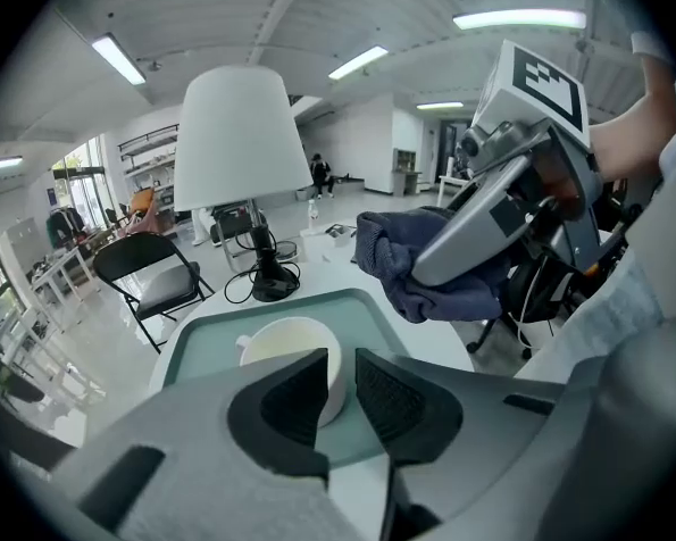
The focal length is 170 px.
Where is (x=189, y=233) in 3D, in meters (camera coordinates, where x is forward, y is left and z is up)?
(2.465, 2.634, 0.633)

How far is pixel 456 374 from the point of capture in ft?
0.180

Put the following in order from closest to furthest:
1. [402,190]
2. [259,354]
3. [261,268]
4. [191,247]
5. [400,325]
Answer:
1. [259,354]
2. [400,325]
3. [261,268]
4. [191,247]
5. [402,190]

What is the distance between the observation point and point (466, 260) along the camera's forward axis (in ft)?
0.283

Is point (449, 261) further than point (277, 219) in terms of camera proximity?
No

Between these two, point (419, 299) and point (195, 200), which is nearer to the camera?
point (419, 299)

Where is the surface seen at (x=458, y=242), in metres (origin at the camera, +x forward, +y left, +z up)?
(0.084, -0.068, 0.015)

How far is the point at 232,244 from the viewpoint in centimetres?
198.6

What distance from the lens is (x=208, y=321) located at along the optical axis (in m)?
0.259

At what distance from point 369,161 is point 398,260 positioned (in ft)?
16.753

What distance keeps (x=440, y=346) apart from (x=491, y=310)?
0.479 ft

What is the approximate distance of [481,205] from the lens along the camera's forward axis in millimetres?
71

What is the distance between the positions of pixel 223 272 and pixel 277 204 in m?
2.759

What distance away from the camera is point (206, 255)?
1904mm

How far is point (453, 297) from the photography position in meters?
0.102

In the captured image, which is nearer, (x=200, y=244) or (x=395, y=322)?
(x=395, y=322)

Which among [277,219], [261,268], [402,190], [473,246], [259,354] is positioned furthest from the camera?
[402,190]

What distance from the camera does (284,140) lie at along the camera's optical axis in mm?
174

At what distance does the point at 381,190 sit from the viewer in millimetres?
4454

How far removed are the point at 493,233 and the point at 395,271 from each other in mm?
63

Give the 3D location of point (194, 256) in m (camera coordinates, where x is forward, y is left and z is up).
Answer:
(1.902, 1.893, 0.175)

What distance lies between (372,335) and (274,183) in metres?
0.237

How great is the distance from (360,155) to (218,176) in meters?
5.170
